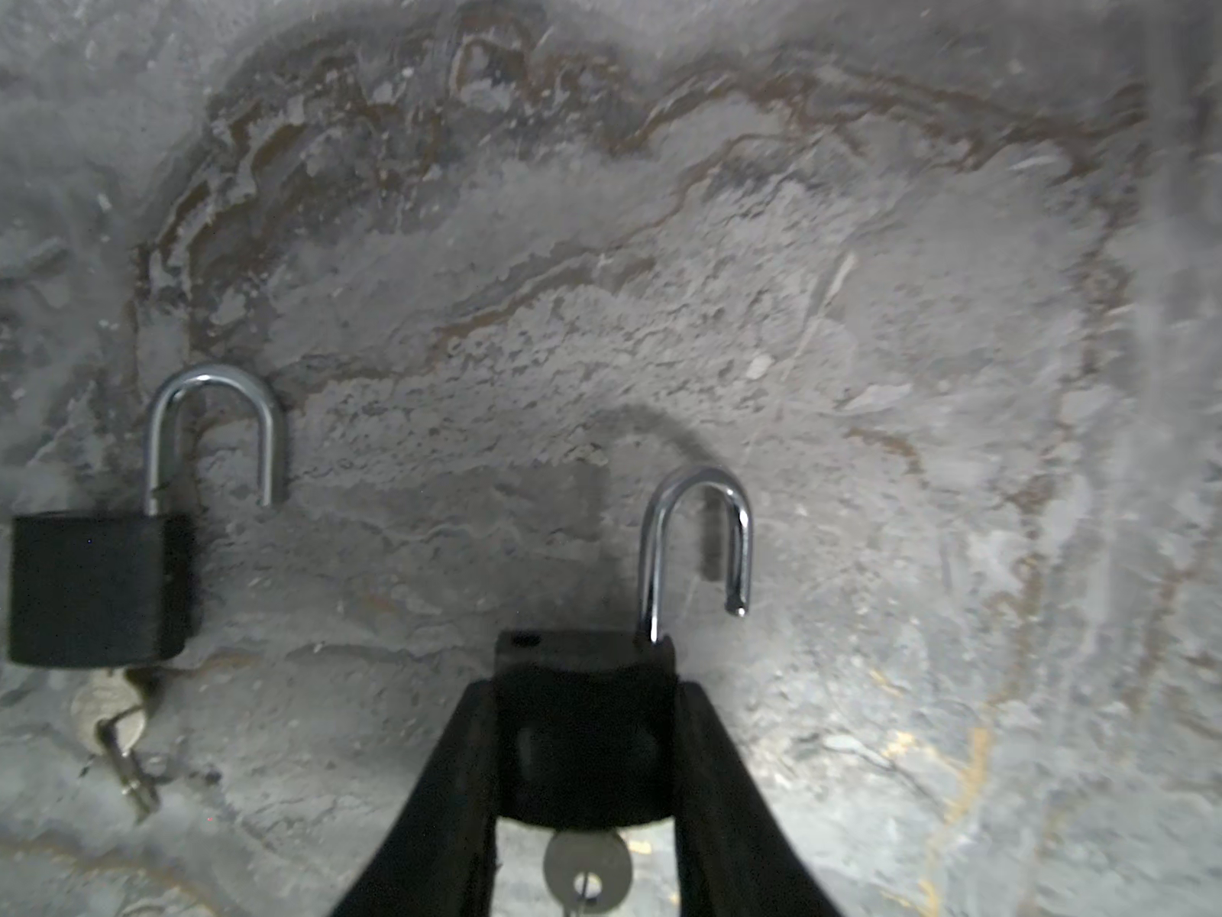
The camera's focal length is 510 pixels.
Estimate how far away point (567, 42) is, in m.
0.114
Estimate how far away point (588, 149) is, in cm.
11.3
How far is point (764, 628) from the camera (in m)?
0.110
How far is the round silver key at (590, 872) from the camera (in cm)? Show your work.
Physical size ≈ 1.6 cm
Edges: (543, 872), (632, 872)
Size in the image = 632 - 543 = 89 px
Distance from the camera = focal length · physical size / size in the image = 510 · 1.6 / 89 = 9.2 cm
